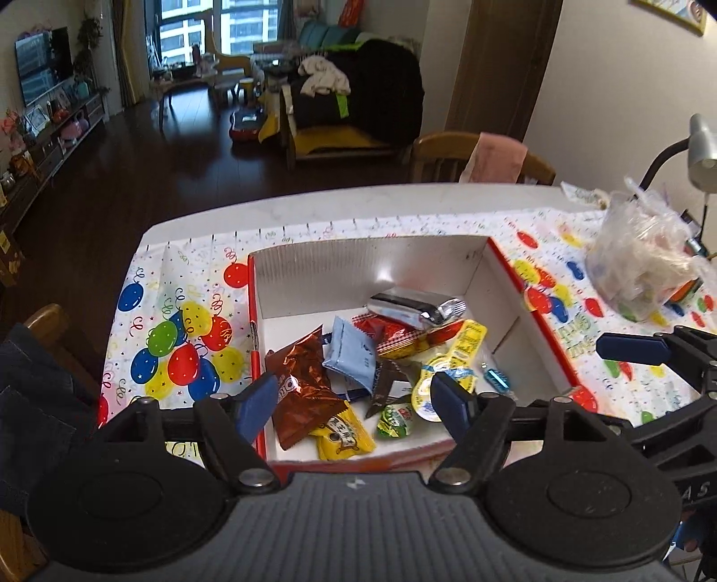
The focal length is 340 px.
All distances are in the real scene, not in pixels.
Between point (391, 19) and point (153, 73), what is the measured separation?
2.46 meters

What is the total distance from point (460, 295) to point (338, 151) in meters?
1.80

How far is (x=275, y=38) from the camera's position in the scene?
11.292 ft

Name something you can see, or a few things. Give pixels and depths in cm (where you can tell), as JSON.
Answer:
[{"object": "clear crumpled plastic bag", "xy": [641, 264]}, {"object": "pale blue pouch", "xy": [350, 354], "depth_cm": 33.1}, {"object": "shiny silver foil bar", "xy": [417, 307], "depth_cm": 32.6}, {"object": "yellow wrapped candy", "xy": [343, 437], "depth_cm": 29.3}, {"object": "copper-brown foil packet", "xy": [300, 385], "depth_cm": 28.5}, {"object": "balloon-print party tablecloth", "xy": [179, 323], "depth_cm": 38.1}]

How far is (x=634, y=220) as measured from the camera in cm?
42.1

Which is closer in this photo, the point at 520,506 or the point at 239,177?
the point at 520,506

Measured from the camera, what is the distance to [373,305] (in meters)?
0.38

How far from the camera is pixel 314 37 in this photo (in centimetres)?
276.0

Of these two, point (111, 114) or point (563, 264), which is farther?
point (111, 114)

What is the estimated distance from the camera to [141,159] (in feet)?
7.10

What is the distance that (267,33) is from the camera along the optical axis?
10.994 ft

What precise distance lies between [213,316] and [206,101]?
384.4 cm

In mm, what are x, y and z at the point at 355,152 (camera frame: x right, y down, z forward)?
(1, -922, 1982)

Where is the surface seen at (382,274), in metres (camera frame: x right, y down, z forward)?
(0.031, -0.028, 0.392)

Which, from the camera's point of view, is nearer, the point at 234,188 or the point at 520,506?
the point at 520,506

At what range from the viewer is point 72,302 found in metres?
1.23

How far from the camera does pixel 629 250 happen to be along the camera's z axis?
0.41m

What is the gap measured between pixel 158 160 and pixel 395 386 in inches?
106.12
